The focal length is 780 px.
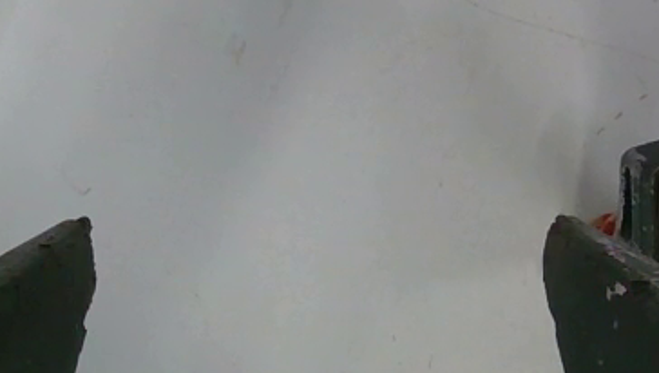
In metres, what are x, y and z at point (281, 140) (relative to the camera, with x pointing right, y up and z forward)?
(-0.022, 0.022, 0.356)

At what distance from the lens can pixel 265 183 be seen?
35.4cm

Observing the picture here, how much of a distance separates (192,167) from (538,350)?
17.7 cm

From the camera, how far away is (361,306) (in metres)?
0.354

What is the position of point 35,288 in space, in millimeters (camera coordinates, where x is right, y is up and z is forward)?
(-45, -15, 120)

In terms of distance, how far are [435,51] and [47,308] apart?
0.267 meters

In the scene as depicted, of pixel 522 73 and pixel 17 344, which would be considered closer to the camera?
pixel 17 344

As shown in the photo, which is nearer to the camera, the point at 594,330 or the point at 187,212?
the point at 594,330

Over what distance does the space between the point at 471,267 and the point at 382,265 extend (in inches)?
1.59

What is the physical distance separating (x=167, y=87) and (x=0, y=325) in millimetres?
256

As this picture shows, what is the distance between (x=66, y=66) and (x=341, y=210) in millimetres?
142

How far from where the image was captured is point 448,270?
1.169ft

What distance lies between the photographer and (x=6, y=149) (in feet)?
1.146

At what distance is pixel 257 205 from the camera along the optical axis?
0.354 metres

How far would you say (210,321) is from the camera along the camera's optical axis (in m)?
0.350

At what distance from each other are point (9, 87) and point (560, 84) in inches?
10.00

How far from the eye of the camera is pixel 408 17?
362 mm

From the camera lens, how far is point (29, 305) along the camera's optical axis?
0.117m

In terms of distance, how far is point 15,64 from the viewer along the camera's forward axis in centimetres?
35.1

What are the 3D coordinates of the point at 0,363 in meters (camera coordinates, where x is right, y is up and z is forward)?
(-0.045, -0.024, 0.108)

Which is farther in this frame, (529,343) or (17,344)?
(529,343)
